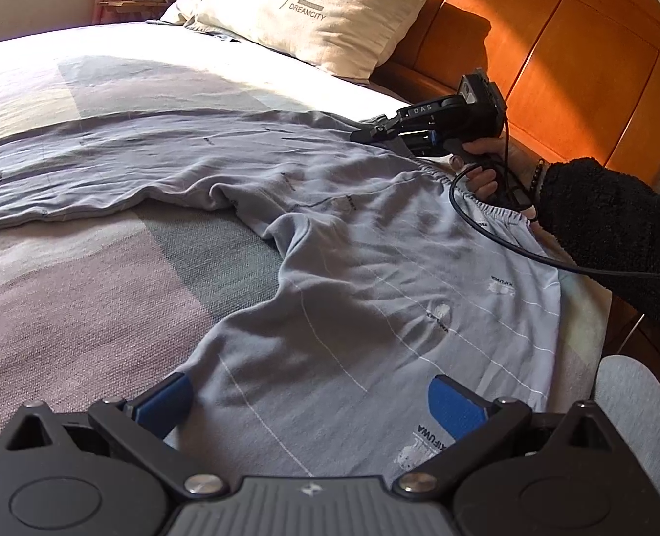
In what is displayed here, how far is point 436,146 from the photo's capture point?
17.10 inches

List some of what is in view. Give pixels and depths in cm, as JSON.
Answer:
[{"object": "elastic waistband", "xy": [491, 210], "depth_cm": 37.9}, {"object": "cream pillow", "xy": [315, 10], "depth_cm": 69.5}, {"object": "orange wooden headboard", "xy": [583, 69], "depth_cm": 55.3}]

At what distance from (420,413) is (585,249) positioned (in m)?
0.312

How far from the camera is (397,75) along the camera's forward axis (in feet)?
2.663

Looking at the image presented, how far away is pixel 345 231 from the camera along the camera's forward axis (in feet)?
0.885

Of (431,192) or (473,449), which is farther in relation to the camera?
(431,192)

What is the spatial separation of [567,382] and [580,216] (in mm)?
205

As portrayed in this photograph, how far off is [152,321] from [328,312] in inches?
3.58

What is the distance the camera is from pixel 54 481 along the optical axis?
0.046m

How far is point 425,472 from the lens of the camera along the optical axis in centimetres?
6.2

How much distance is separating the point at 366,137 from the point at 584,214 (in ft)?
0.898

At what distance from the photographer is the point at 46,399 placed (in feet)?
0.374

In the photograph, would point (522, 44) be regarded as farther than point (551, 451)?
Yes

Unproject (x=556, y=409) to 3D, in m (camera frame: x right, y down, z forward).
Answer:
(0.164, 0.097, 0.211)

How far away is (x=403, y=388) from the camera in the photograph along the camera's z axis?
0.596 ft

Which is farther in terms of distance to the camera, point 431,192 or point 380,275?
point 431,192

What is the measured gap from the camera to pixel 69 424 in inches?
2.90

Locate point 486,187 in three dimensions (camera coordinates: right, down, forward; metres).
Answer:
(0.193, -0.101, 0.415)
